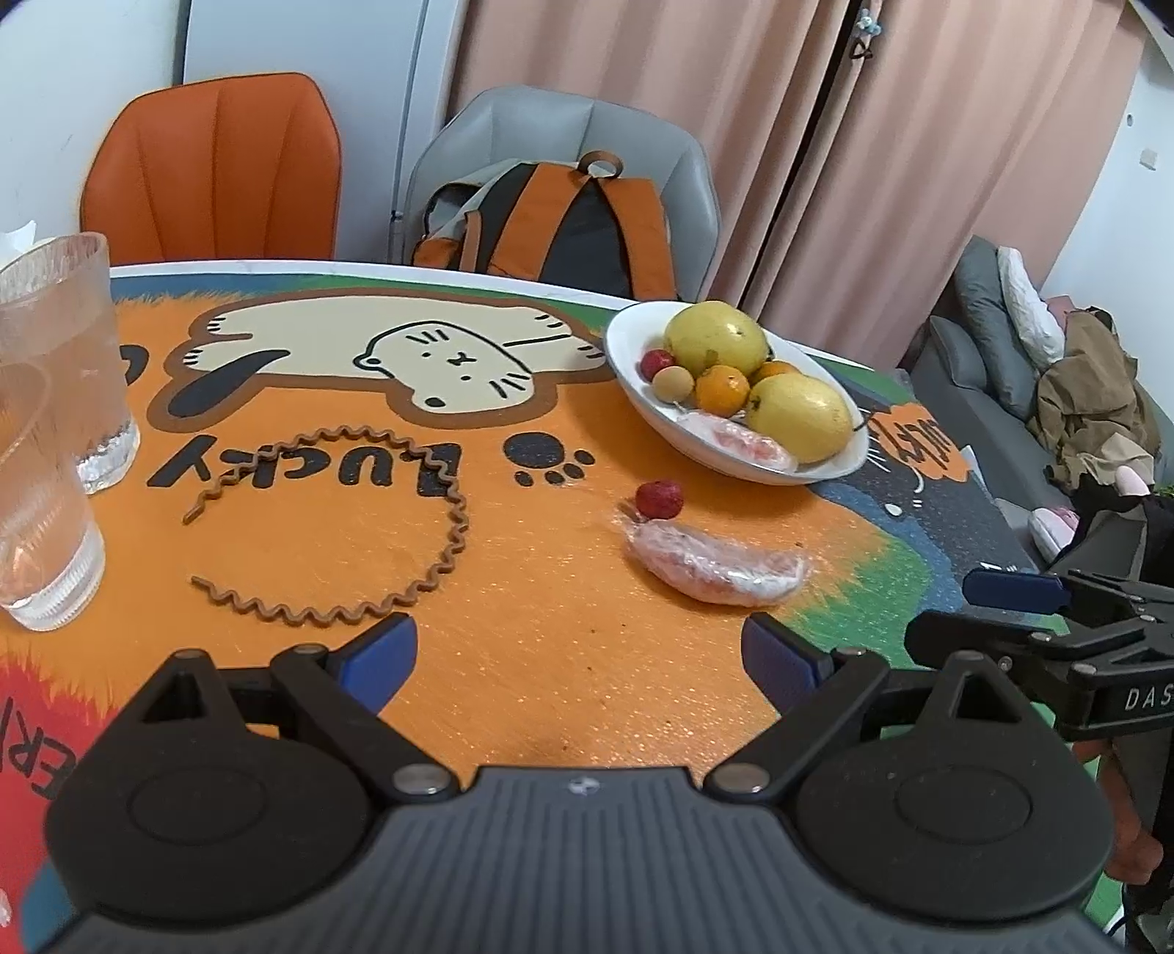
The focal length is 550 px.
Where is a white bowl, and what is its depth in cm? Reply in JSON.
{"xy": [633, 332], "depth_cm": 39.5}
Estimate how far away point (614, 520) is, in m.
0.298
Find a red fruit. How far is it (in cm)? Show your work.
Pixel: (662, 498)
Edge pixels: (635, 500), (683, 500)
Apparent size = 683 - 635 = 48 px
Real size ~ 2.6 cm
Distance = focal length * real size / apparent size = 550 * 2.6 / 48 = 29.8 cm
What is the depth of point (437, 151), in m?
0.681
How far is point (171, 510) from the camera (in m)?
0.224
